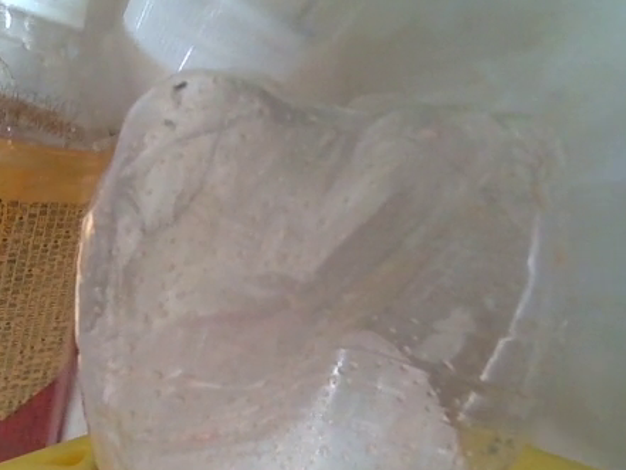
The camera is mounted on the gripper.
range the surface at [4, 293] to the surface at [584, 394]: 5.0 inches
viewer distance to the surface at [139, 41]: 6.3 inches
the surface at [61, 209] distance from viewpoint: 5.3 inches
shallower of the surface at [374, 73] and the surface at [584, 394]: the surface at [584, 394]
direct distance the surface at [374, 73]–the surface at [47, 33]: 3.1 inches
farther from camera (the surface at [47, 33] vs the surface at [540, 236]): the surface at [47, 33]
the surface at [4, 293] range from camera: 5.2 inches
